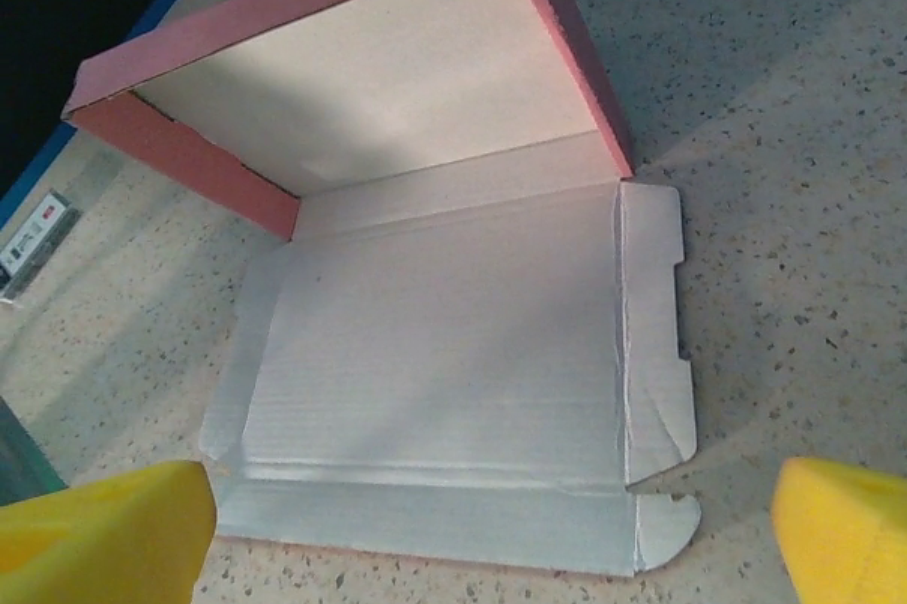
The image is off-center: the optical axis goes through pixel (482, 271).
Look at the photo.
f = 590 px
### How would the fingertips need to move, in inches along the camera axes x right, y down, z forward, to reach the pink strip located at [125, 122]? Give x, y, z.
(-6.0, -3.9, 6.1)

